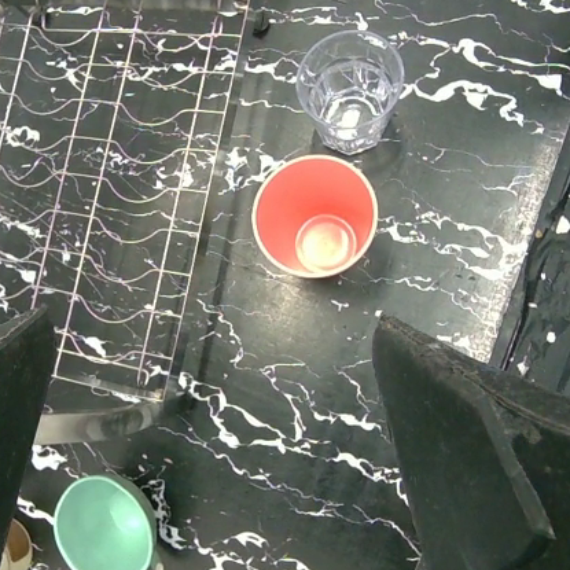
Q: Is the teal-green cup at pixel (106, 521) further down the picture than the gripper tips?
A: yes
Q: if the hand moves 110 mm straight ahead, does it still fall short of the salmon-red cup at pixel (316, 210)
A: yes
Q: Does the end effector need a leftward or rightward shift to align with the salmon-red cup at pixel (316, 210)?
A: right
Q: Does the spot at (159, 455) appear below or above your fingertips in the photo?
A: below
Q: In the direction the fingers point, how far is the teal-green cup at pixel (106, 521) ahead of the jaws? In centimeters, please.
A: 5.1
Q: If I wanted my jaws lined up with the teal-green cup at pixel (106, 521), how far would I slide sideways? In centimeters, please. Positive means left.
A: +10.2
